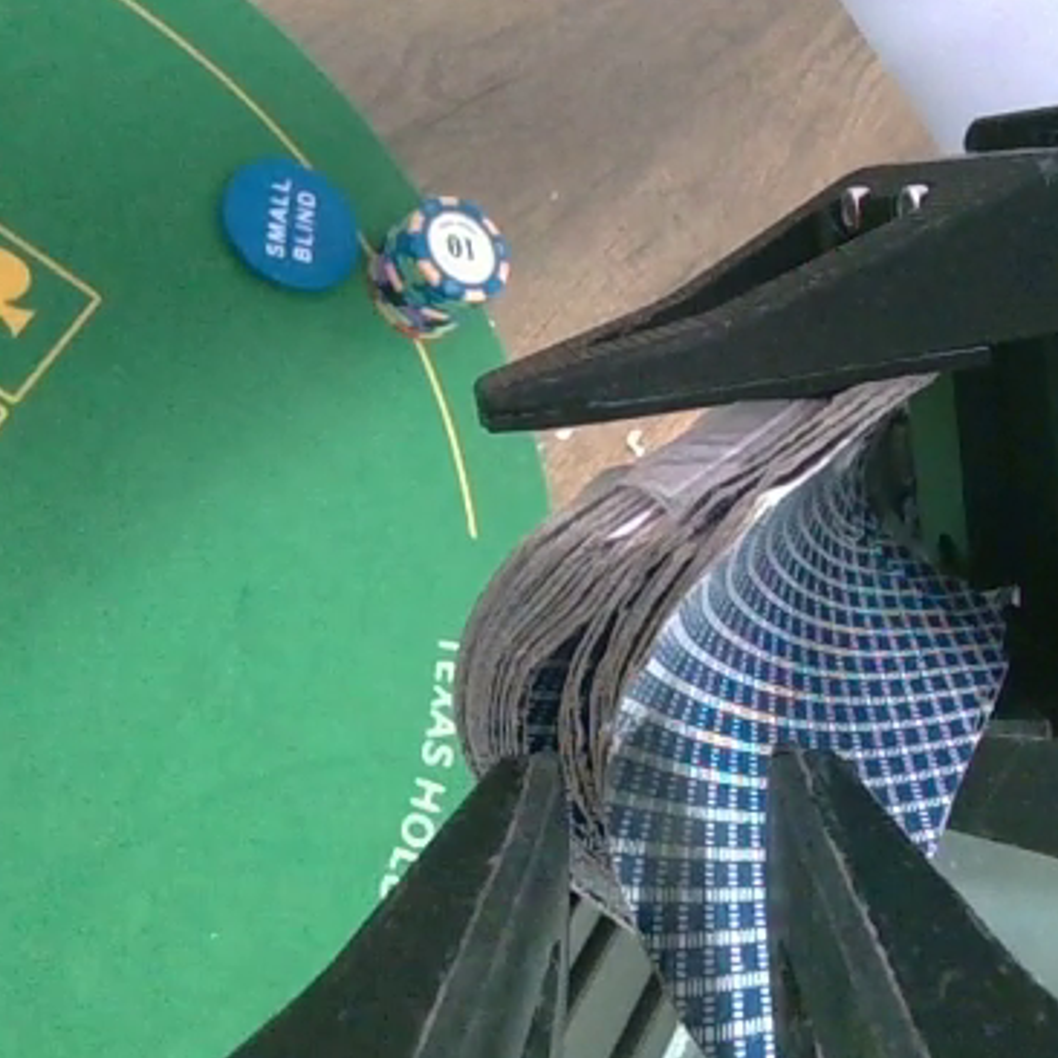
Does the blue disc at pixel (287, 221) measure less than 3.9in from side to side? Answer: Yes.
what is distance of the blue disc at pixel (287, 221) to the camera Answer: Looks like 38.6cm.
